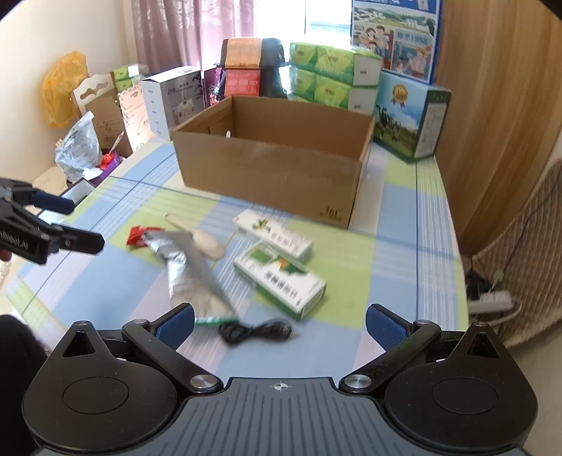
Between the point at 488,253 and the point at 100,159, what's the distance?
Options: 3410 mm | 1768 mm | 6575 mm
1768 mm
am i right that the point at 376,126 is further from camera than the point at 488,253
Options: Yes | No
No
Is the point at 98,404 further back in the scene than the point at 332,35?
Options: Yes | No
No
